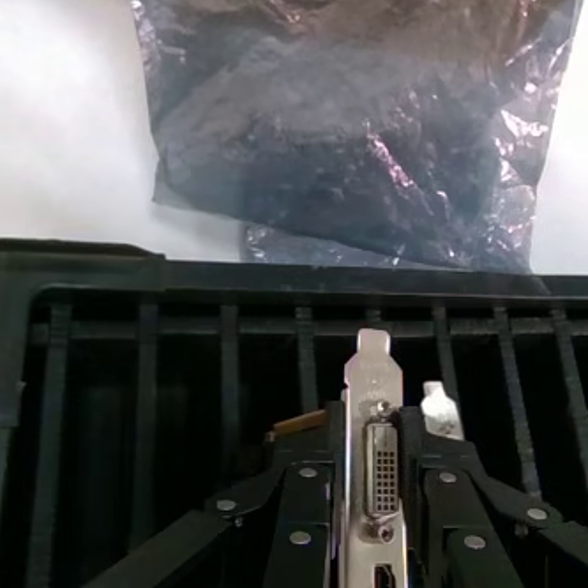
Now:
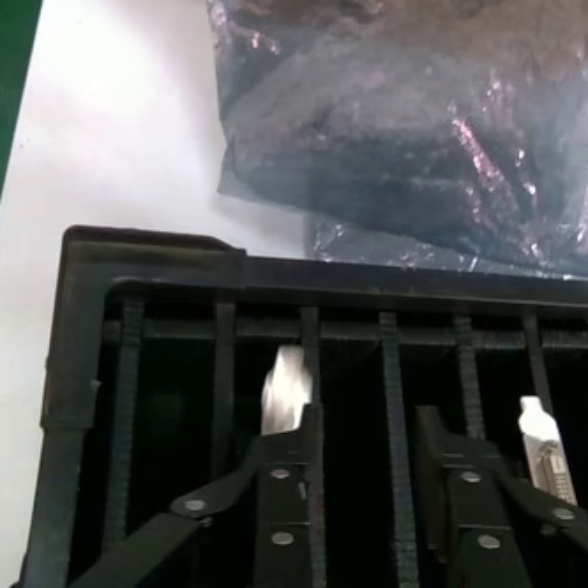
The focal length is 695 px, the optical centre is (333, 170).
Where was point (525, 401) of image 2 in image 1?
[428, 386]
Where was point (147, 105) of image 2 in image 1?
[83, 108]
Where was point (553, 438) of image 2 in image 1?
[452, 419]
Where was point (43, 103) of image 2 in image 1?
out of view
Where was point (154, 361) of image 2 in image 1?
[86, 358]
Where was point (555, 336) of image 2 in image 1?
[462, 324]
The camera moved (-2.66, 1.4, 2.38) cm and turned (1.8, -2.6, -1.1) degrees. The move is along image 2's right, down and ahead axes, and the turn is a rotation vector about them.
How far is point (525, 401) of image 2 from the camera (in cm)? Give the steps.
Same point in image 1: (428, 386)
Lens distortion: small
With the camera's turn undone = (428, 386) rotated by (-1.8, 2.6, 1.1) degrees = (457, 414)
Shift in x = 457 − 525 = -68 px
Pixels from centre = 457 − 333 = 124 px
Depth = (focal length × move right − pixels from centre × move ahead) / shift = (695 × (-2.66) − 124 × 2.38) / (-68) = (-1848.7 − 295.12) / (-68) = -2143.82 / (-68) = 31.5 cm
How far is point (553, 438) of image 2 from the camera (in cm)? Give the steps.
Same point in image 1: (452, 419)
Lens distortion: small
With the camera's turn undone = (452, 419) rotated by (-1.8, 2.6, 1.1) degrees = (481, 449)
Shift in x = 481 − 553 = -72 px
Pixels from centre = 481 − 333 = 148 px
Depth = (focal length × move right − pixels from centre × move ahead) / shift = (695 × (-2.66) − 148 × 2.38) / (-72) = (-1848.7 − 352.24) / (-72) = -2200.94 / (-72) = 30.6 cm
